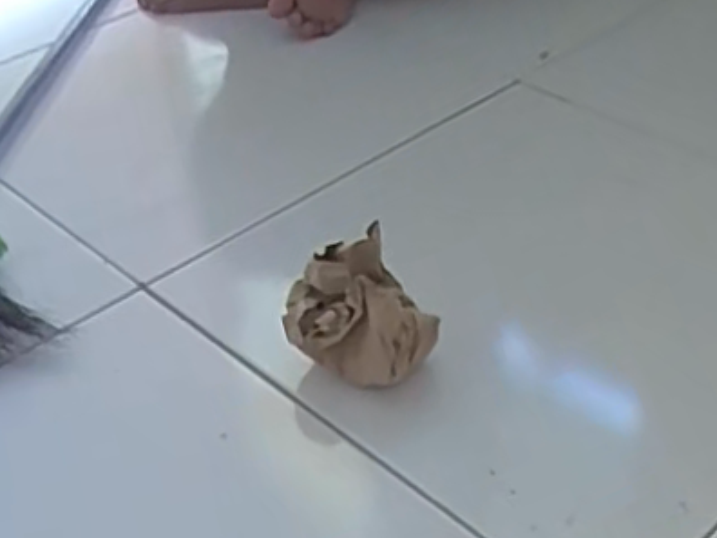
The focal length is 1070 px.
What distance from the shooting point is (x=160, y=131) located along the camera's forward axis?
152.7 cm

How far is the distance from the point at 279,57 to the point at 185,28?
17.0cm

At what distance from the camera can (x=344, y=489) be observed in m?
0.738

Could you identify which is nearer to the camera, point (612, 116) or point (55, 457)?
point (55, 457)

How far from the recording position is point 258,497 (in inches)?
28.84

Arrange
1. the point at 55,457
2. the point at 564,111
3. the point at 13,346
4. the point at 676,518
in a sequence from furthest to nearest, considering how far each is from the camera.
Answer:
the point at 564,111 → the point at 13,346 → the point at 55,457 → the point at 676,518

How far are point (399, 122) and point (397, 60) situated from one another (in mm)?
100

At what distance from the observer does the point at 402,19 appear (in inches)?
54.94

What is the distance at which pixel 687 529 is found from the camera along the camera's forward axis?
0.686 metres

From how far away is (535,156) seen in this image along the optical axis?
1232 mm

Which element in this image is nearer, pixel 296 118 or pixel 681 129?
pixel 681 129

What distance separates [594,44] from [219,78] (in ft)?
1.610

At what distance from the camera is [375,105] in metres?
1.460

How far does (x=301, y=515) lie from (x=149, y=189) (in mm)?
965

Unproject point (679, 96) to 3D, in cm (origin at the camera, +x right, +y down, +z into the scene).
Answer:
(37.0, -19.8, 123.6)

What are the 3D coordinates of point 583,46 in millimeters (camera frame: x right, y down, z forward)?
(265, -262, 1266)

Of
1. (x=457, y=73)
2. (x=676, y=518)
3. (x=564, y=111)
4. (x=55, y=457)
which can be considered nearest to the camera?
(x=676, y=518)

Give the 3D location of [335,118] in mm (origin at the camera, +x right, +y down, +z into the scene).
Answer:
(-32, -211, 1510)

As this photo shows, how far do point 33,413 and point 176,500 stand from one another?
6.19 inches

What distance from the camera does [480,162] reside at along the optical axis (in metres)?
1.226

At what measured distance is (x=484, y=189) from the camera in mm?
1253

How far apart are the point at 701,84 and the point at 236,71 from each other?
1.953 feet
